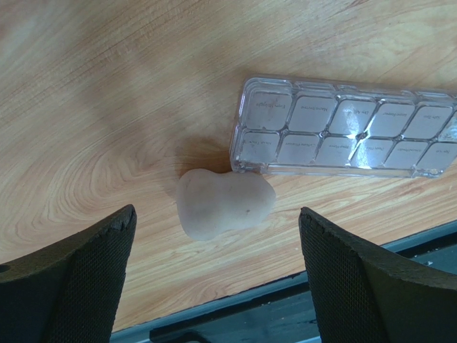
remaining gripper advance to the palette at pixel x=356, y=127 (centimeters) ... 4
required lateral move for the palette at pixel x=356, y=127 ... right
